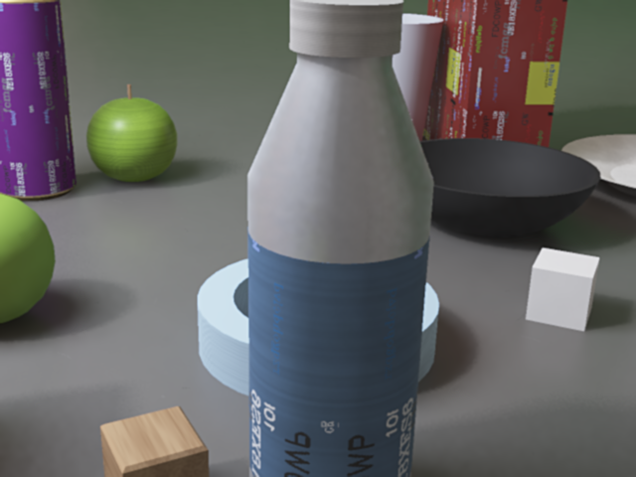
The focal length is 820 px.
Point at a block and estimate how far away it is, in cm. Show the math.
Pixel: (561, 288)
Edge pixels: (555, 325), (567, 252)
Span in pixels = sqrt((567 - 555)^2 + (325 - 252)^2) = 74 px
Physical span ≈ 3.7 cm
Distance = focal length * physical span / span in pixels = 820 * 3.7 / 74 = 41.0 cm
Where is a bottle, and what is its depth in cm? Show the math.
Pixel: (338, 254)
Edge pixels: (248, 238), (428, 238)
Span in pixels = 428 - 248 = 180 px
Physical span ≈ 5.1 cm
Distance = focal length * physical span / span in pixels = 820 * 5.1 / 180 = 23.2 cm
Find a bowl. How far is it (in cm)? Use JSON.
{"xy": [504, 177], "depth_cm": 57.2}
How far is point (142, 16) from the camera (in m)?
1.595
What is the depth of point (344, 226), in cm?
21.2
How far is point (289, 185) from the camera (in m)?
0.214
